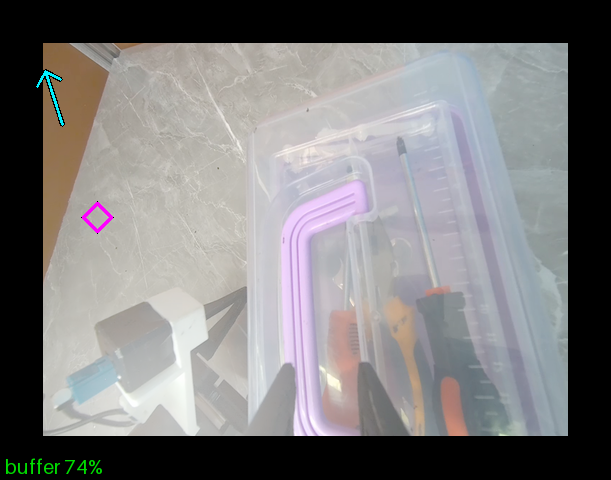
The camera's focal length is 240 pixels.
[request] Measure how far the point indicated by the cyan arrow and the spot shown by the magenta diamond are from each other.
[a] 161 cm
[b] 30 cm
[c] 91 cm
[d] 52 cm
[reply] [b] 30 cm
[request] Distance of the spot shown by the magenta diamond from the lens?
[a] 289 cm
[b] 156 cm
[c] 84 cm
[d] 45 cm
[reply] [d] 45 cm
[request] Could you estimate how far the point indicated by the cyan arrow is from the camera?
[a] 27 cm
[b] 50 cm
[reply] [b] 50 cm
